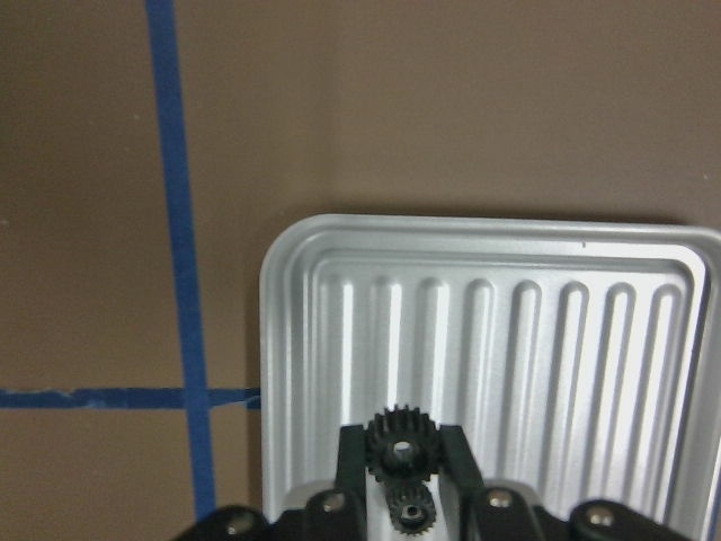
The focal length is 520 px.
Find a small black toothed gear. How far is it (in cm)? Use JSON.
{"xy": [401, 436], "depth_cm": 15.1}
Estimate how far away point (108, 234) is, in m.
0.210
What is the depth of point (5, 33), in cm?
19.3
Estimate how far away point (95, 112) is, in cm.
20.0
